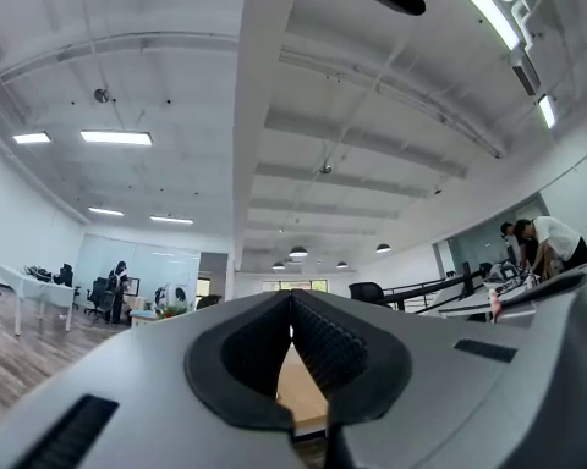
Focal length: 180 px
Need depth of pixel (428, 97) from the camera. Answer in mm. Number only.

1953

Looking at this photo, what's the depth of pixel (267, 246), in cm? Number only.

712.8

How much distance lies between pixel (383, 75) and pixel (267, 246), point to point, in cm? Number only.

635.2

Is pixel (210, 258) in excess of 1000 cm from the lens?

no

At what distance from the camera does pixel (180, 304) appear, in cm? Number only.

212.5

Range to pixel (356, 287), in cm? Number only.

146.9

